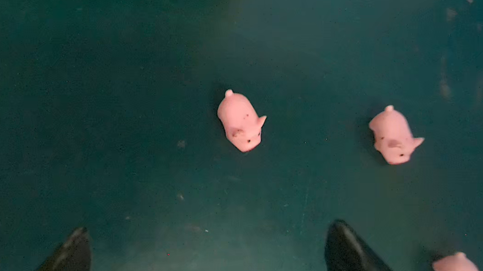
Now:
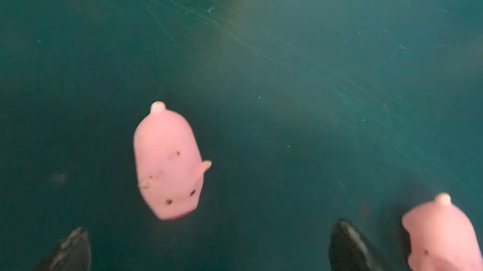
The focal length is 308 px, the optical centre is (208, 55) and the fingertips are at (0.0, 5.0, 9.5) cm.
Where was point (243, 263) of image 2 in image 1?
[288, 165]
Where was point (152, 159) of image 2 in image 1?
[235, 121]
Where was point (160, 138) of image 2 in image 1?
[236, 109]
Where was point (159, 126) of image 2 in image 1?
[234, 103]
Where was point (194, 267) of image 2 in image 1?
[264, 172]
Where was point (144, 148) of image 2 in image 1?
[229, 117]
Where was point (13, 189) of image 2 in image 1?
[160, 154]
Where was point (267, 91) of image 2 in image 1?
[280, 67]
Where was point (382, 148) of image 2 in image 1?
[353, 87]
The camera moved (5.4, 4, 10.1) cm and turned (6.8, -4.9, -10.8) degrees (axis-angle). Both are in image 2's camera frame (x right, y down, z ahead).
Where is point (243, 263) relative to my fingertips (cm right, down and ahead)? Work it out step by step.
In image 1: (288, 165)
Lens distortion: small, but non-square pixels can throw off triangulation
Depth ≈ 14.7 cm
Right of the camera ≈ 1.7 cm
Down from the camera ≈ 9.3 cm
From the fingertips = (right, down, depth) − fingertips = (1.7, 9.3, 14.7) − (0.0, 5.0, 9.5) = (1.7, 4.3, 5.2) cm
If I closed now, would that point be between the fingertips? no
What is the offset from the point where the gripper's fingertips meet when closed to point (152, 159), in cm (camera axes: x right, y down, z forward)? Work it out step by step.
In image 1: (235, 121)
Lens distortion: small
With the camera's turn undone = (235, 121) rotated by (-6.8, 4.9, 10.8) degrees = (246, 168)
Parallax in x = 246 − 152 = 94 px
Pixels from centre = 246 − 208 = 38 px
Depth = (focal length × move right − pixels from centre × move ahead) ÷ parallax = (308 × 5.4 − 38 × 10.1) ÷ 94 = (1663.2 − 383.8) ÷ 94 = 1279.4 ÷ 94 = 13.6 cm
Right of the camera ≈ -2.4 cm
Down from the camera ≈ 4.3 cm
From the fingertips = (right, down, depth) − fingertips = (-2.4, 4.3, 13.6) − (0.0, 5.0, 9.5) = (-2.4, -0.7, 4.1) cm
If I closed now, would that point be between the fingertips? no
